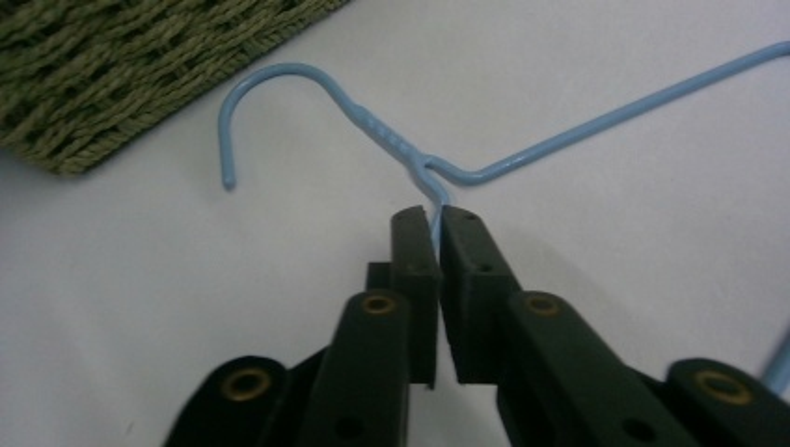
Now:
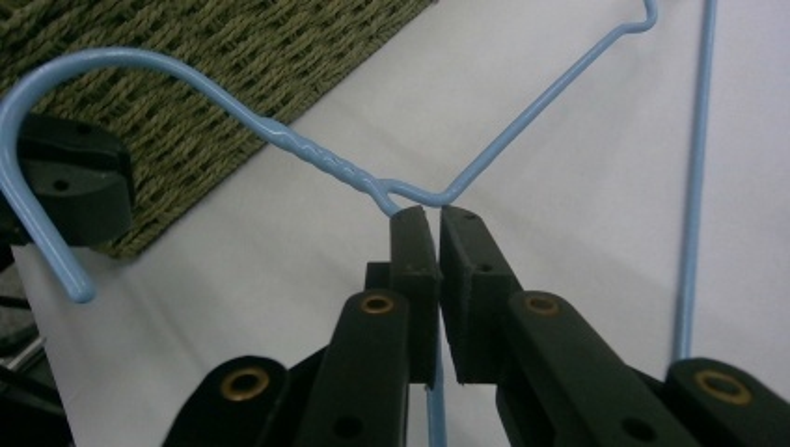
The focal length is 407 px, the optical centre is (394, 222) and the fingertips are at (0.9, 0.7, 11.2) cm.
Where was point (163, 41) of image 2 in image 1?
out of view
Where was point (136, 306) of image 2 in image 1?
[82, 240]
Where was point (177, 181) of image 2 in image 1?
[152, 80]
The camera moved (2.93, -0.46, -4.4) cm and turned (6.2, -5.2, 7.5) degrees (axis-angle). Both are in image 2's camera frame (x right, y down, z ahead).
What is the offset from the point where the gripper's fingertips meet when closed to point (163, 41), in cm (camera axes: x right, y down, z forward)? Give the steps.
In image 1: out of view, so can't triangulate
Depth by eye ≈ 17.1 cm
Right of the camera = (x − centre x) × depth / focal length = (163 − 394) × 17.1 / 407 = -9.7 cm
Down from the camera = (y − centre y) × depth / focal length = (41 − 222) × 17.1 / 407 = -7.6 cm
From the fingertips = (right, down, depth) − fingertips = (-9.7, -7.6, 17.1) − (0.9, 0.7, 11.2) = (-10.6, -8.3, 5.9) cm
Between the fingers? no
